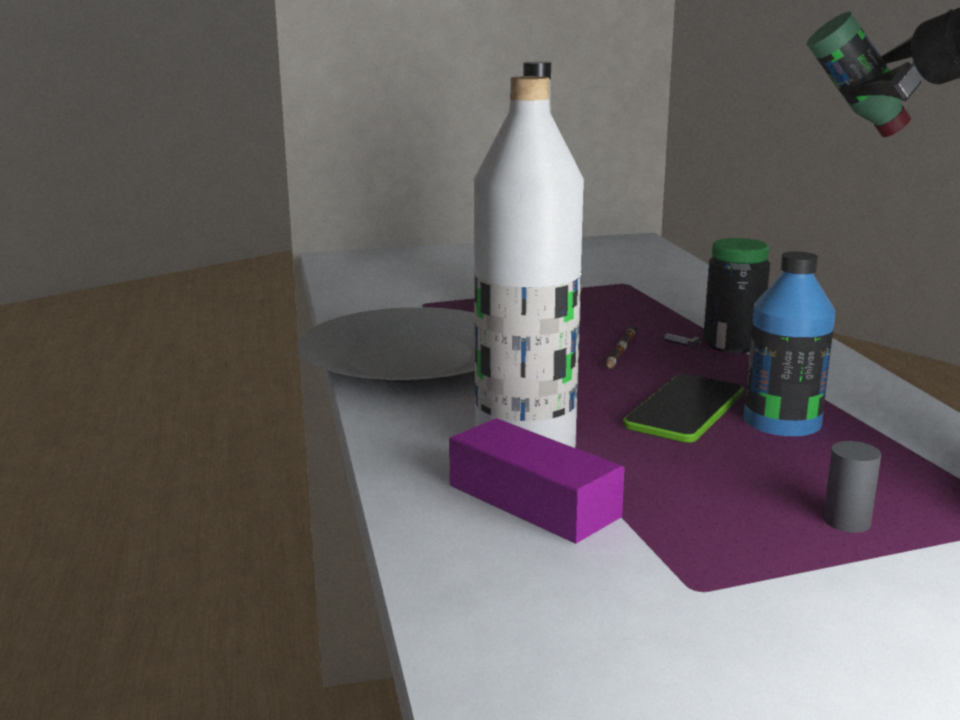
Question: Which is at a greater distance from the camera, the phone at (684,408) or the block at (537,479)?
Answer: The phone.

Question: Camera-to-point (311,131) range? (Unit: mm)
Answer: 1483 millimeters.

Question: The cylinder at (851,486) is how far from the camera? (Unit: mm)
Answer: 739 millimeters.

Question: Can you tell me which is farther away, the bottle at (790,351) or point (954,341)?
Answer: Point (954,341).

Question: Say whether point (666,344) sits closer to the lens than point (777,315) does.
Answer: No.

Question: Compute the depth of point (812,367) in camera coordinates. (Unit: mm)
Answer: 889 millimeters.

